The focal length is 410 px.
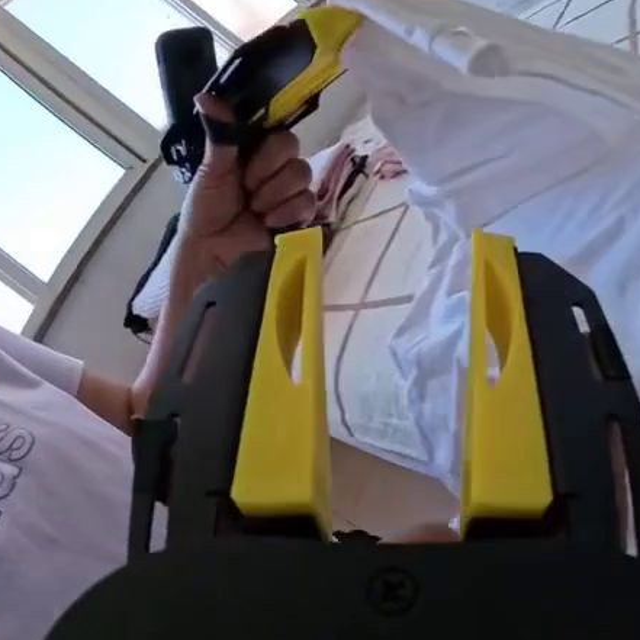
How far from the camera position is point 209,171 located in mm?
234

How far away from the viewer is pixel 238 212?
257 millimetres

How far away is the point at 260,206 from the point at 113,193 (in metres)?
1.55

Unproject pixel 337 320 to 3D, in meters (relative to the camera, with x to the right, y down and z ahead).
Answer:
(0.025, 0.000, 0.608)

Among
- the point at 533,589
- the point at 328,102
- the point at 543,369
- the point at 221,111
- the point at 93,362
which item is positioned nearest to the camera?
the point at 533,589

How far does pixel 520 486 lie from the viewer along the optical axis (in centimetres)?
5.9

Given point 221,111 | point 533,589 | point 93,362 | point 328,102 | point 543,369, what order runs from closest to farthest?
point 533,589, point 543,369, point 221,111, point 93,362, point 328,102

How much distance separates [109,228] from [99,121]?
1.740 feet

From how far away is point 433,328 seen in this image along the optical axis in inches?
15.50

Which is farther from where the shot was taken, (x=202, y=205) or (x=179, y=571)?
(x=202, y=205)

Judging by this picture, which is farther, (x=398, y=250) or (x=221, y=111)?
(x=398, y=250)

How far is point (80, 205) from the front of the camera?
152.0 centimetres

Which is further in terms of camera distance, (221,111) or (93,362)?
(93,362)

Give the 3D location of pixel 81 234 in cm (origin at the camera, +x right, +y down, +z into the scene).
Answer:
(-94.1, -31.0, 145.5)

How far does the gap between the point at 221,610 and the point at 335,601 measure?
0.02 metres

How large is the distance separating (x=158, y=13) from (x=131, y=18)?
0.459 ft

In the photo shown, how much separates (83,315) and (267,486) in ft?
5.02

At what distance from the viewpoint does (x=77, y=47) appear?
4.787 feet

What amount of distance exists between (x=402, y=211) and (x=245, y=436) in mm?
599

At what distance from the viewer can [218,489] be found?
0.07 metres

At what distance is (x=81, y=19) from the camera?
145.4 cm

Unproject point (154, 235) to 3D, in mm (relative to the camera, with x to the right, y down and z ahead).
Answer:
(-619, -296, 1444)

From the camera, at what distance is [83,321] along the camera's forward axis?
134.9 cm
